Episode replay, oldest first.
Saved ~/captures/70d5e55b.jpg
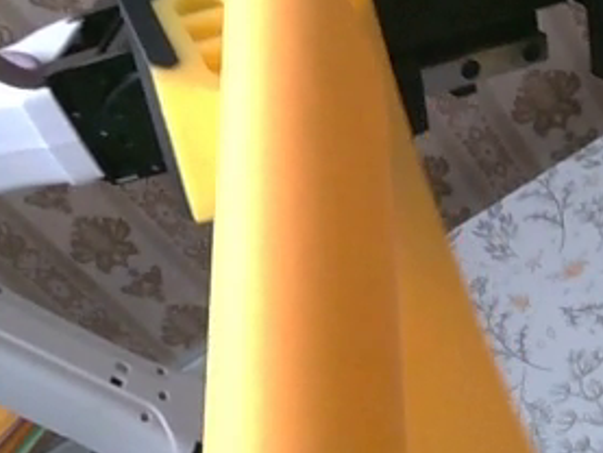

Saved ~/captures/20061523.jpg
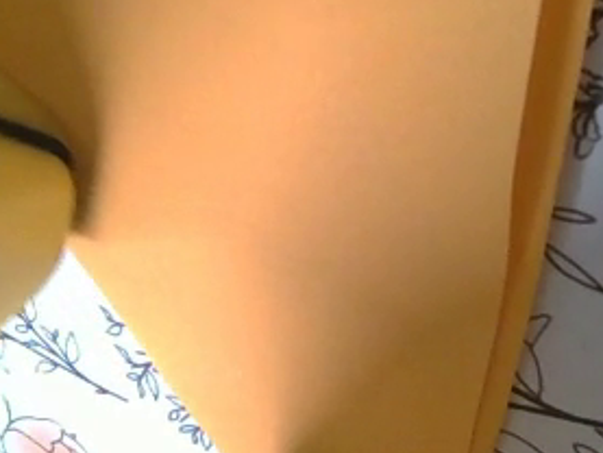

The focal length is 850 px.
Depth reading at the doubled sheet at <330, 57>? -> 6.4 centimeters
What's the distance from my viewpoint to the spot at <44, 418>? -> 11.4 centimeters
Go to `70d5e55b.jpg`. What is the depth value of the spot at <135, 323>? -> 88.7 centimeters
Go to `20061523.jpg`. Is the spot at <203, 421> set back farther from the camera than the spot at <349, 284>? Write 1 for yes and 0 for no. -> 1
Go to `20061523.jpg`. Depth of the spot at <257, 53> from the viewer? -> 6.7 centimeters
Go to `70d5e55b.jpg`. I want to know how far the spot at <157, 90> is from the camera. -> 16.9 centimeters
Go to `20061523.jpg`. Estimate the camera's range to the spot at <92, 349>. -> 10.1 centimeters
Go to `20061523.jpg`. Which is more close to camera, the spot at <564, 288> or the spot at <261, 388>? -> the spot at <564, 288>
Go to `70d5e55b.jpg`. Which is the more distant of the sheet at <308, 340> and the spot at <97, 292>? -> the spot at <97, 292>
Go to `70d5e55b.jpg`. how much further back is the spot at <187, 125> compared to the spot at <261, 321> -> 9.2 centimeters
